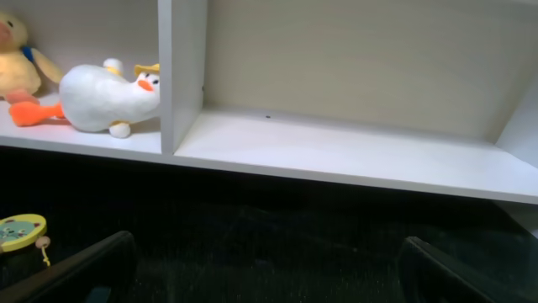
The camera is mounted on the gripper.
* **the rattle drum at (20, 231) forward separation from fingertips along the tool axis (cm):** 13.1
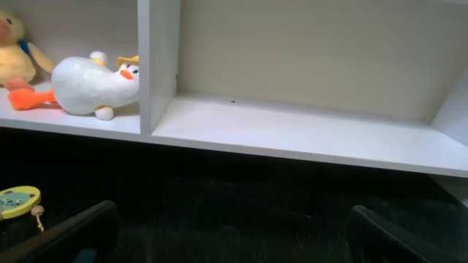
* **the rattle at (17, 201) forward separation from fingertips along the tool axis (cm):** 13.1
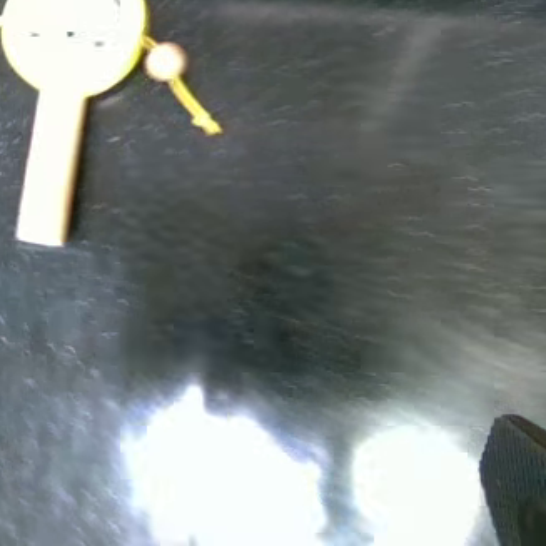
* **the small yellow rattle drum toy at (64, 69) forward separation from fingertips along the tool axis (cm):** 11.8
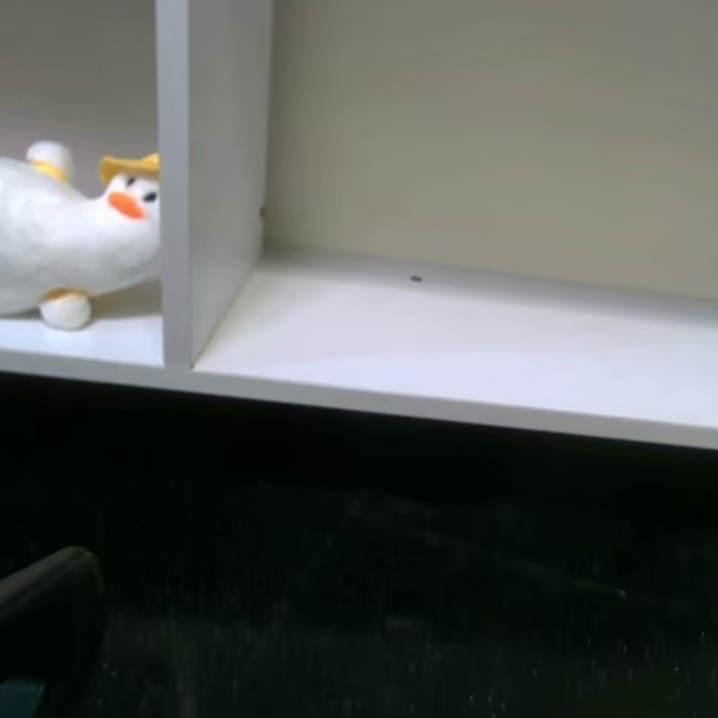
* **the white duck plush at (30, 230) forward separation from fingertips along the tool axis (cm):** 21.2
